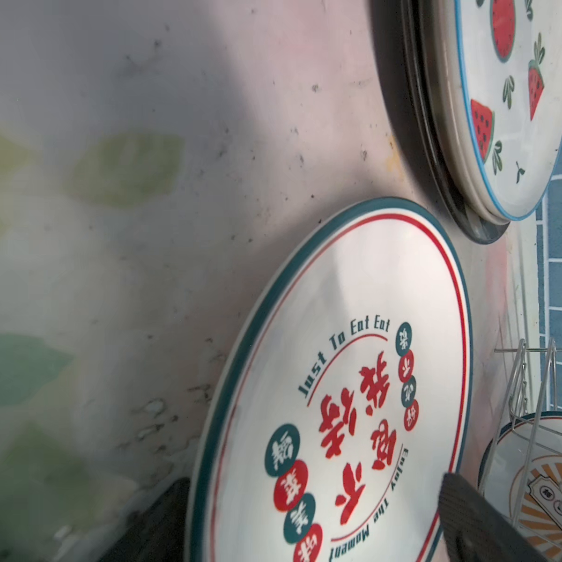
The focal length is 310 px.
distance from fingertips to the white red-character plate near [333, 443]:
4.9 cm
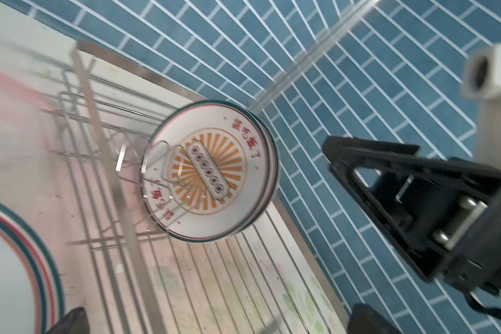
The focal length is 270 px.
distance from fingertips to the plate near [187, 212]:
26.0 cm
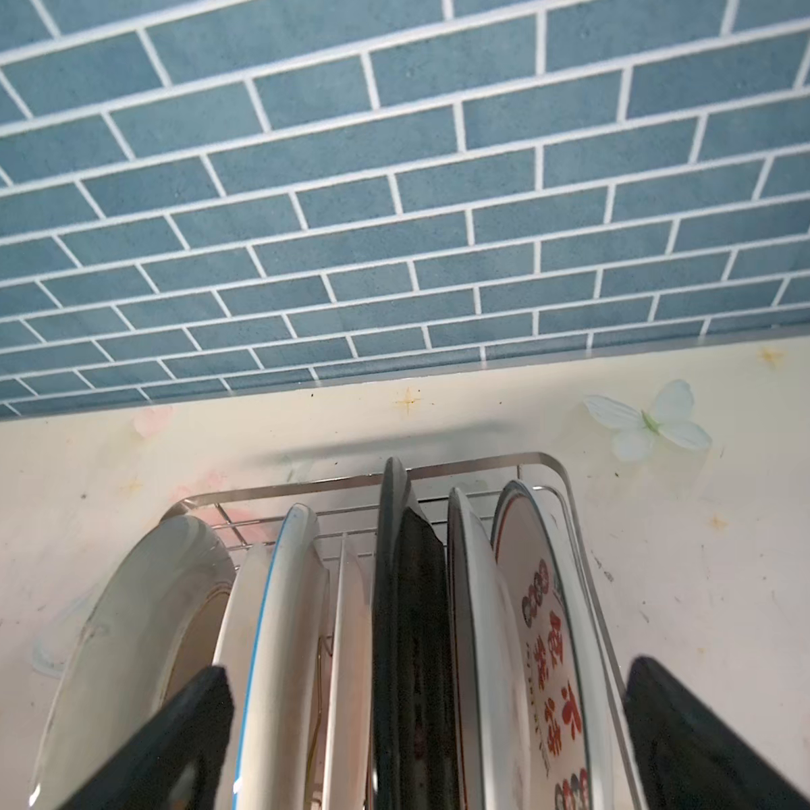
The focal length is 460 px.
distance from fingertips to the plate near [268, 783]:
11.6 cm
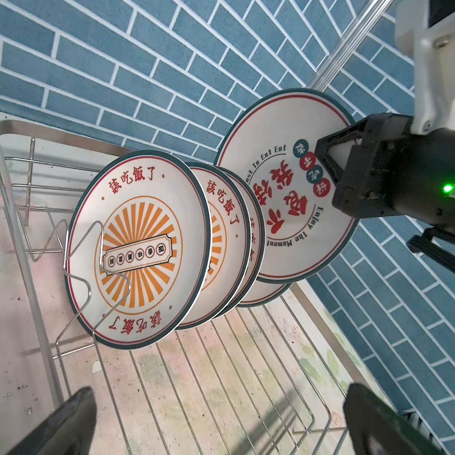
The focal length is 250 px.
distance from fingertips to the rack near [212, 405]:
24.0 cm
